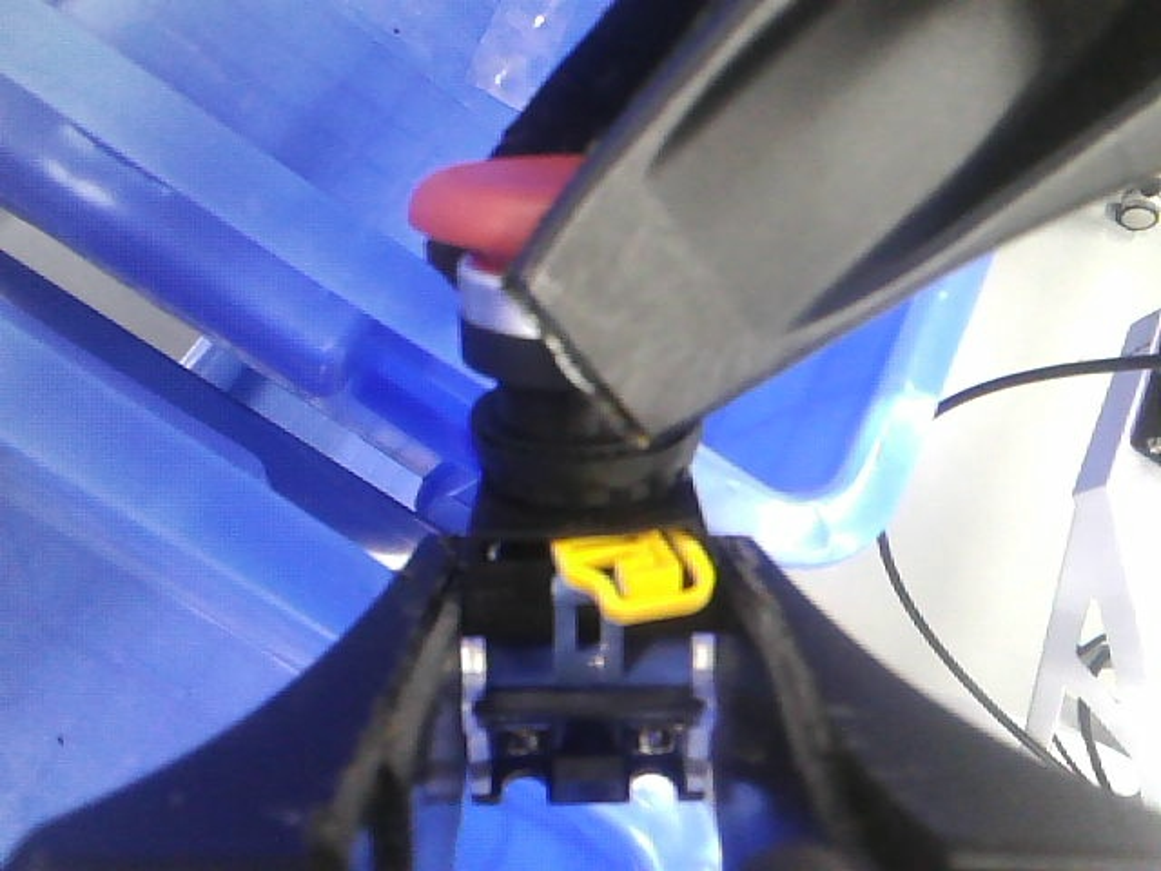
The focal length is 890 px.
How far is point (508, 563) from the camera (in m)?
0.11
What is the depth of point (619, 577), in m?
0.10
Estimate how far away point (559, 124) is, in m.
0.14
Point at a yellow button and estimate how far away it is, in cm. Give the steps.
Pixel: (643, 576)
Edge pixels: (570, 584), (714, 570)
Span in pixels = √((714 - 570)² + (584 - 570)²) = 145 px
Real span ≈ 1.7 cm
Distance = focal length · real span / span in pixels = 890 · 1.7 / 145 = 10.4 cm
